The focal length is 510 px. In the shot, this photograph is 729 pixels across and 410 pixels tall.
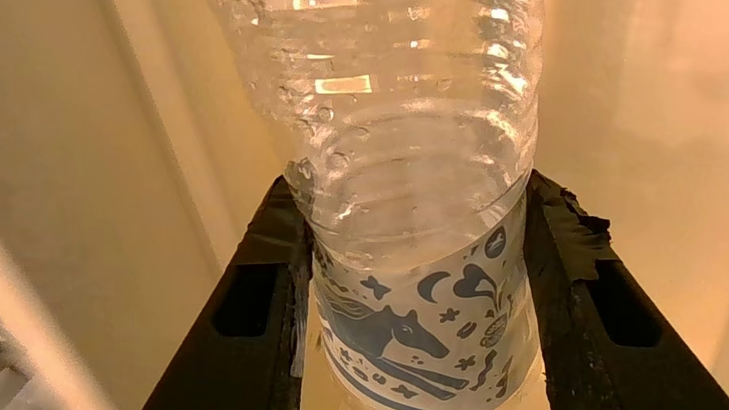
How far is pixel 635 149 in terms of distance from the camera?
7.12 inches

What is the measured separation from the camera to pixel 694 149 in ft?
0.571

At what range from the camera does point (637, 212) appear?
0.194 m

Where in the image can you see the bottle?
(416, 319)

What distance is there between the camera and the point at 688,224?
0.619 ft

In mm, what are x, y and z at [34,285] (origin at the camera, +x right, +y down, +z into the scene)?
(-85, 21, 132)

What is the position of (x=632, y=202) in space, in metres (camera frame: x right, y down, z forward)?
(0.103, -0.001, 0.193)

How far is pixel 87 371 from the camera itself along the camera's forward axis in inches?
5.78

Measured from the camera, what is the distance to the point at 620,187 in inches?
7.52

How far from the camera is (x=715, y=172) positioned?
0.574ft

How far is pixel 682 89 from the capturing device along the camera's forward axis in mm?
165
